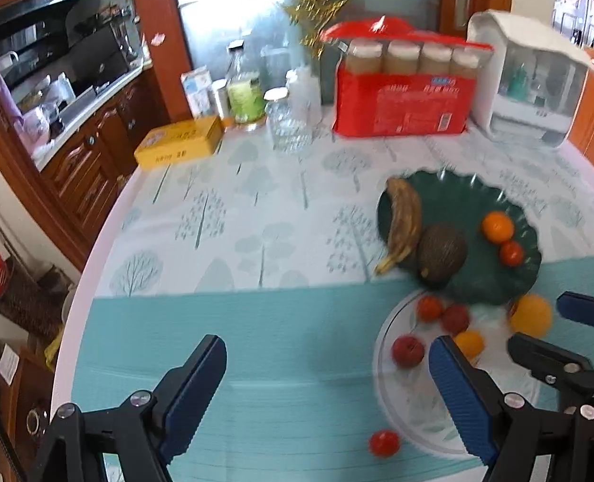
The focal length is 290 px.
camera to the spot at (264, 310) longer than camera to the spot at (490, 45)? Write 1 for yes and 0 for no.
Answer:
0
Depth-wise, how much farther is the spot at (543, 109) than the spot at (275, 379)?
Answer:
13.4 centimetres
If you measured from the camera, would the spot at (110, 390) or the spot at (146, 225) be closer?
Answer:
the spot at (110, 390)
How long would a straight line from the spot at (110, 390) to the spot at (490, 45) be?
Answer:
83.6 centimetres
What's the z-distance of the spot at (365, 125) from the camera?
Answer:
50.9 centimetres
